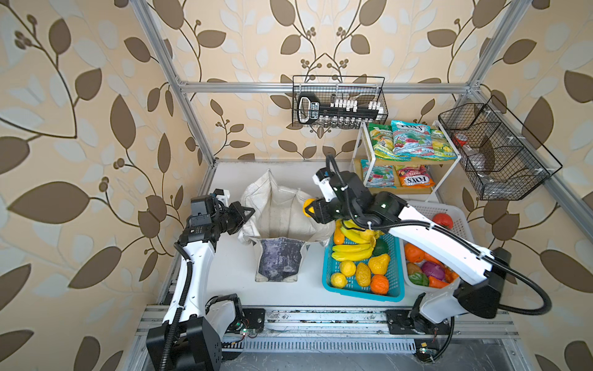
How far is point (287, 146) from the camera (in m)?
1.197
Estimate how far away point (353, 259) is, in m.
0.871
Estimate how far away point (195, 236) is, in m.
0.559
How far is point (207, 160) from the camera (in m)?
1.236
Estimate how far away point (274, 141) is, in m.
1.166
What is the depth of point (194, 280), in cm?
45.9
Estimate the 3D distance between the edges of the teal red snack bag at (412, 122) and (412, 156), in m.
0.146
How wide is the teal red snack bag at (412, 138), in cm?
13.3
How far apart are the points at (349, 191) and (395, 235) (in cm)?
13.4
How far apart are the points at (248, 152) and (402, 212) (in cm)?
94.4
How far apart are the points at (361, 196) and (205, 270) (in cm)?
38.3
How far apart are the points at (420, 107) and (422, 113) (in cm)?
3.9
